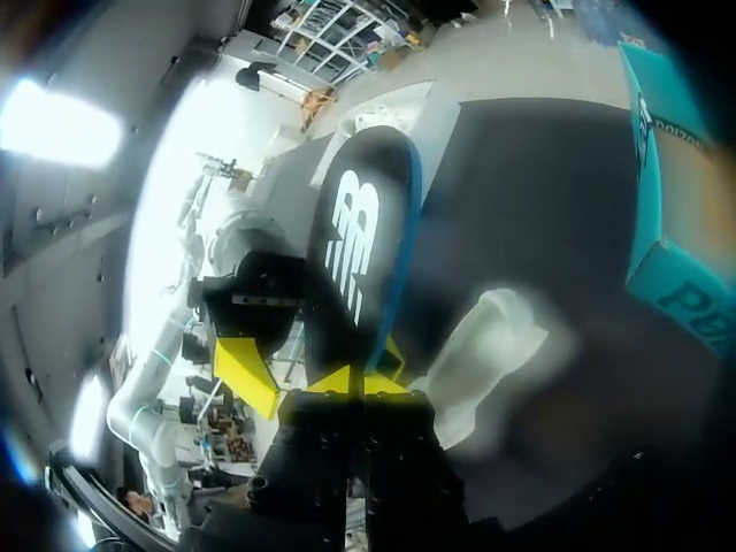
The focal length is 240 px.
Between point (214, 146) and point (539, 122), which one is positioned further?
point (214, 146)

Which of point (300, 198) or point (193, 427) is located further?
point (193, 427)

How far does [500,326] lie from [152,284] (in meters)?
4.530

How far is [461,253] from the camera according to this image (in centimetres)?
36.6

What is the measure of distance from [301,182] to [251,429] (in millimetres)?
3733

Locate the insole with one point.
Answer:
(358, 236)

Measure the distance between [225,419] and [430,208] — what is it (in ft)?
16.439

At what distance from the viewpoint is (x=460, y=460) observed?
10.56 inches

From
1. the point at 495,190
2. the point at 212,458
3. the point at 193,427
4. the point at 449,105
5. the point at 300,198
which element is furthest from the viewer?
the point at 193,427

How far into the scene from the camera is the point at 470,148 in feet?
1.249

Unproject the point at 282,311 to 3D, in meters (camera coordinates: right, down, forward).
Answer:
(-0.059, 0.024, 0.177)

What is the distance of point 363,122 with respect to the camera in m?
0.532

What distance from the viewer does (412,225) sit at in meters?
0.088

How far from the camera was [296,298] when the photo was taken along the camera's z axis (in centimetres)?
18.5

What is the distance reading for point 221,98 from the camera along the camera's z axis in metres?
2.913

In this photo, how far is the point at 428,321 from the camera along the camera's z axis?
0.391 meters

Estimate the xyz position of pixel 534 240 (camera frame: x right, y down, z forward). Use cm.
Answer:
(24.1, -5.3, 27.2)

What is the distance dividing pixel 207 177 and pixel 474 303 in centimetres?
163.8
